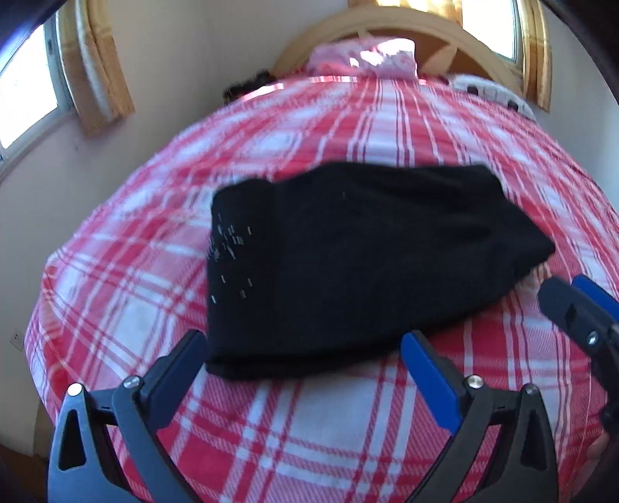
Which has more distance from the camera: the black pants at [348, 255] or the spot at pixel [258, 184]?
Probably the spot at pixel [258, 184].
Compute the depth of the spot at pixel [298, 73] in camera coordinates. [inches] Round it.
Approximately 44 inches.
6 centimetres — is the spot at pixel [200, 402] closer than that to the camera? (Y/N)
N
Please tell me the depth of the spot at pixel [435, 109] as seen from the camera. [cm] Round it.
It's about 48 centimetres away.
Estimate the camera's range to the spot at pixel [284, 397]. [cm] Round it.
I'd say 12 centimetres.
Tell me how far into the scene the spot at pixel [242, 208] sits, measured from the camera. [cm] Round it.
18 centimetres from the camera.
